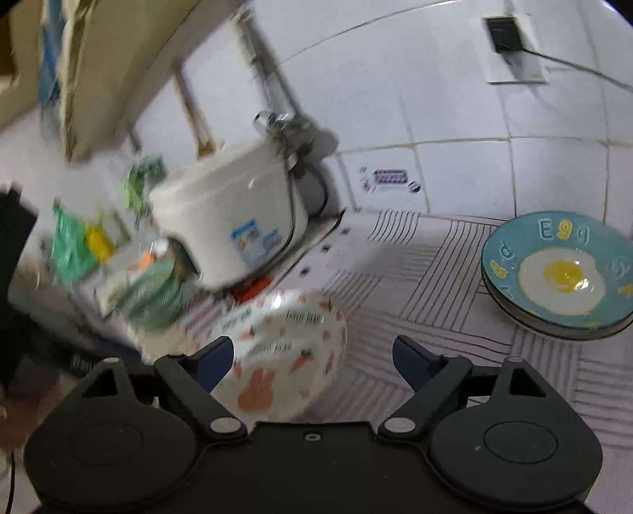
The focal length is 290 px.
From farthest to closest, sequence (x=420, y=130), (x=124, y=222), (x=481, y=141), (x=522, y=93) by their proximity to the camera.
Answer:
(x=124, y=222), (x=420, y=130), (x=481, y=141), (x=522, y=93)

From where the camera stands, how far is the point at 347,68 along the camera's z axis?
376 millimetres

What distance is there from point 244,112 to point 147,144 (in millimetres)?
658

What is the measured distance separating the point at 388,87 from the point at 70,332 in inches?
18.61

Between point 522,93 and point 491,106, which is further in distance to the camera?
point 491,106

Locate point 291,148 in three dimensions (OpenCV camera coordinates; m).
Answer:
(-0.038, -0.221, 0.479)

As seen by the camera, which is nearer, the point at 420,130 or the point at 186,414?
the point at 186,414

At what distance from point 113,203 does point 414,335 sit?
1683 millimetres

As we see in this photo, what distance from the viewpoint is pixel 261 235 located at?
0.46 meters

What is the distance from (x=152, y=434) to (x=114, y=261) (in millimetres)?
1481

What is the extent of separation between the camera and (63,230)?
114.0 centimetres

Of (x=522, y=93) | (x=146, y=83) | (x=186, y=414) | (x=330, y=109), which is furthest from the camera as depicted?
(x=146, y=83)

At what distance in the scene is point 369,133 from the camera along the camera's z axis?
438mm

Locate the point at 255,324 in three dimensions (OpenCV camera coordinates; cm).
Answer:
(-7.5, 6.4, 37.1)

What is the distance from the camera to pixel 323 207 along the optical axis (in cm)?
59.8

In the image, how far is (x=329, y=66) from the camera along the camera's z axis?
390 mm

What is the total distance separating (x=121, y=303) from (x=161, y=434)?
1.772ft

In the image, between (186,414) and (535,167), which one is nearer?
(186,414)

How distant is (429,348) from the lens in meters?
0.26

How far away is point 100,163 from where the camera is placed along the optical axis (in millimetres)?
1212

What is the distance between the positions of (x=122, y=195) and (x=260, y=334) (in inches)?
53.98

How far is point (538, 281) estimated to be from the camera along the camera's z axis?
238 mm

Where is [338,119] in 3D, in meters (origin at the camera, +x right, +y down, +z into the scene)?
(0.043, -0.267, 0.453)
